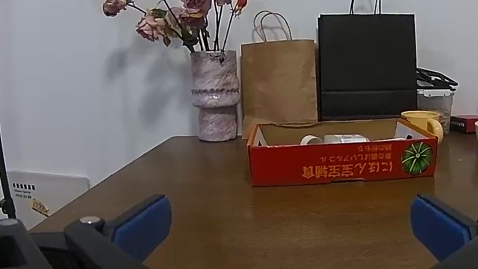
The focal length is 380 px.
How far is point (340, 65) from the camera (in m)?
0.96
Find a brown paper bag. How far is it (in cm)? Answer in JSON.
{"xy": [278, 71], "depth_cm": 101.6}
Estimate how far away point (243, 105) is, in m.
1.06
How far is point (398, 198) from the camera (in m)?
0.55
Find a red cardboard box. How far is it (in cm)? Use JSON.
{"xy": [399, 149], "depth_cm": 62.0}
